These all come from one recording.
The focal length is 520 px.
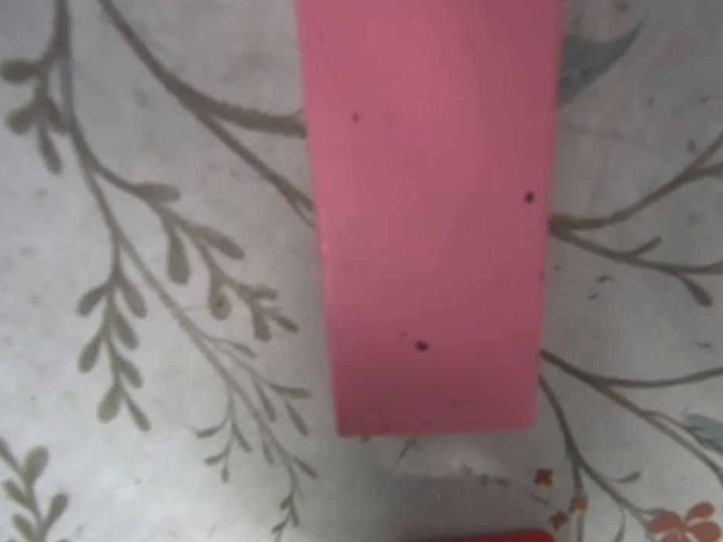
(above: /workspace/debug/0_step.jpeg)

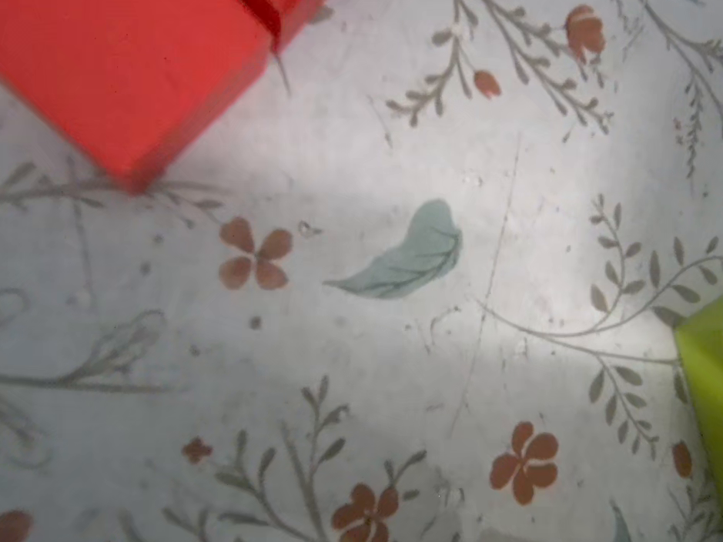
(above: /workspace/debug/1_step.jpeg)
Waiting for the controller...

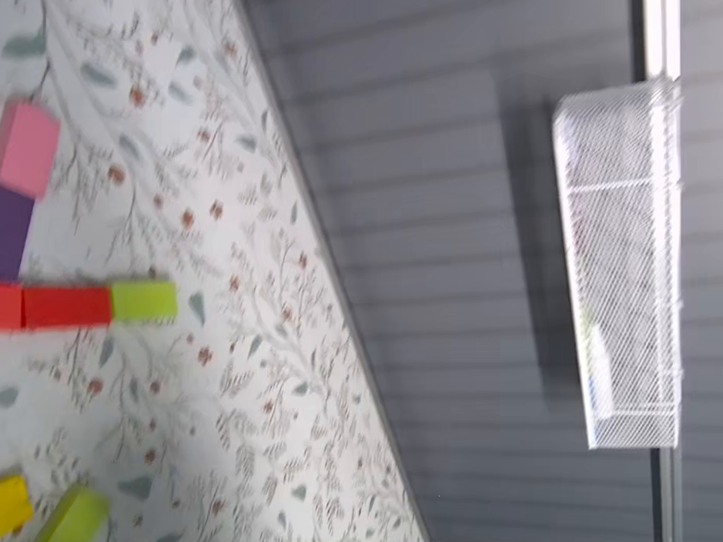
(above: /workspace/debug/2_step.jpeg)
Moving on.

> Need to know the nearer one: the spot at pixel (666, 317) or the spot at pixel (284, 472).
the spot at pixel (666, 317)
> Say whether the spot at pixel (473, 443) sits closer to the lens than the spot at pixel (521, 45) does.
no
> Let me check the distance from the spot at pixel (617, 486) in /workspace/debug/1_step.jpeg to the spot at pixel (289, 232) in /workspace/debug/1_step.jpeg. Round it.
0.09 m
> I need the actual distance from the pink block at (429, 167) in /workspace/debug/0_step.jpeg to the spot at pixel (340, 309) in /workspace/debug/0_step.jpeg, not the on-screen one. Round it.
0.02 m
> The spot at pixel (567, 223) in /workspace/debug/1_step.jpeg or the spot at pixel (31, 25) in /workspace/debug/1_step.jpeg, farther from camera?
the spot at pixel (567, 223) in /workspace/debug/1_step.jpeg
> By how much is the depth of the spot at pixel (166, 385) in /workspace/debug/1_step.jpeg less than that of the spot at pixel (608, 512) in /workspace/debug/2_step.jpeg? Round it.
0.70 m
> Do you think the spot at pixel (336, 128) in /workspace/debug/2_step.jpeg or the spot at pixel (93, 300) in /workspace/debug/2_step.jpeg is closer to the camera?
the spot at pixel (93, 300) in /workspace/debug/2_step.jpeg
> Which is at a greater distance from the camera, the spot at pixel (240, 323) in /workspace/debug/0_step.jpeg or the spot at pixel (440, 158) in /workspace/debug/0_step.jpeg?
the spot at pixel (240, 323) in /workspace/debug/0_step.jpeg
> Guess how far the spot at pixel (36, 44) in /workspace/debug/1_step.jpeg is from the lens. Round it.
0.08 m
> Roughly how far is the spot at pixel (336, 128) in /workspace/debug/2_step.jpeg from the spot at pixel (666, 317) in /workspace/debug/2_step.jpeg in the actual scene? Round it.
0.47 m
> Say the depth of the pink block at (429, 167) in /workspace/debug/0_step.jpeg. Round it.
0.06 m
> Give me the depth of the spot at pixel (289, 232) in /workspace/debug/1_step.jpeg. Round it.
0.10 m
